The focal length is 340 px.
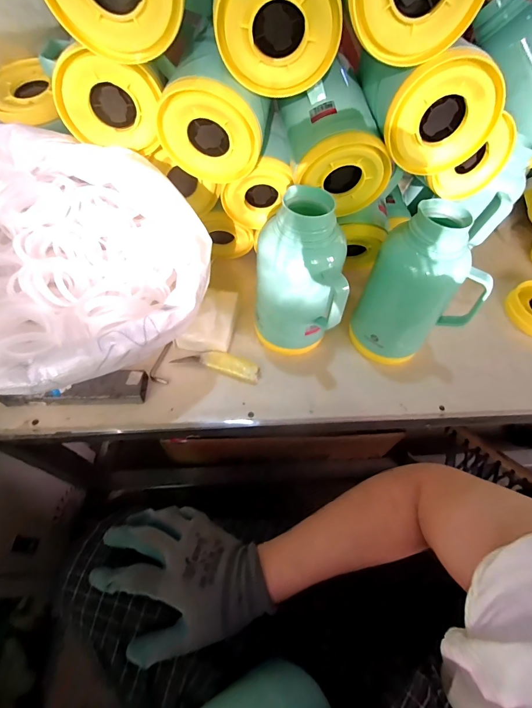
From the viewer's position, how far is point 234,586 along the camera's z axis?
378 millimetres

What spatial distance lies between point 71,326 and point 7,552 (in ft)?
1.61

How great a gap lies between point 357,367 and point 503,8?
630 mm

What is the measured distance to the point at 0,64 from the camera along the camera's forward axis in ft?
1.62

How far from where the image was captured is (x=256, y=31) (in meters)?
0.33

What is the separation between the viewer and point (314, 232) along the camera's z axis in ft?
1.40

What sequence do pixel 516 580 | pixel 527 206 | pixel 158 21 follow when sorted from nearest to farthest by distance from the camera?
pixel 516 580 < pixel 158 21 < pixel 527 206

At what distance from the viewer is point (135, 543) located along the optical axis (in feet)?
1.30

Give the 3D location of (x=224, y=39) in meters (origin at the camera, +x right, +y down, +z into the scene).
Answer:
(-0.043, -0.336, 0.334)

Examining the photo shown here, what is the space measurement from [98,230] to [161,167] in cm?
13.5

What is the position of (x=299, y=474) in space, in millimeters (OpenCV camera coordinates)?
(94, 320, 942)

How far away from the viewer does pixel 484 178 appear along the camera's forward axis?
496mm

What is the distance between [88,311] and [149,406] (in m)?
0.19

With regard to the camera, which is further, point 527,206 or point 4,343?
point 527,206

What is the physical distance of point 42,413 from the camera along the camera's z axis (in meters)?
0.54

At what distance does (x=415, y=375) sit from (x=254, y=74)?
1.696ft

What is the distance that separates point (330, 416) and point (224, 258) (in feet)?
1.27

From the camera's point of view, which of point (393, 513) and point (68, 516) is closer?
point (393, 513)

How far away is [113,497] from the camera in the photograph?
93.2 centimetres

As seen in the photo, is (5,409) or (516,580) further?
(5,409)

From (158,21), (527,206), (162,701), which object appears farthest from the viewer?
(527,206)

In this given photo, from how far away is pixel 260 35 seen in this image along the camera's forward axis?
0.34 metres

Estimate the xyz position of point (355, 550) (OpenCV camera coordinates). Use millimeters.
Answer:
(96, 206, 373)
